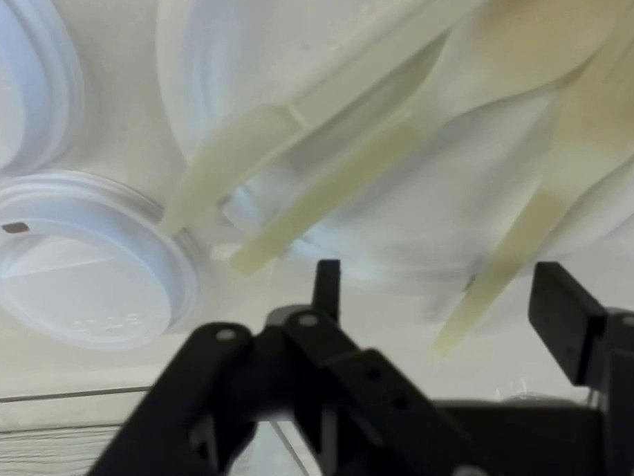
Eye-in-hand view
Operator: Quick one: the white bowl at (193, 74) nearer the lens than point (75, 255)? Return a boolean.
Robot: true
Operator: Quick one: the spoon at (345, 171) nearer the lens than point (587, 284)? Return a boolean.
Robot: true
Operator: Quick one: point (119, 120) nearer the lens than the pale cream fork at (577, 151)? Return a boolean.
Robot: false
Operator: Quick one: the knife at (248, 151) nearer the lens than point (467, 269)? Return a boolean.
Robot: true
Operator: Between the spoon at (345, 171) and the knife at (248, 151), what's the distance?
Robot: 3.1 cm
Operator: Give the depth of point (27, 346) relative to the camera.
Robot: 26.9 cm
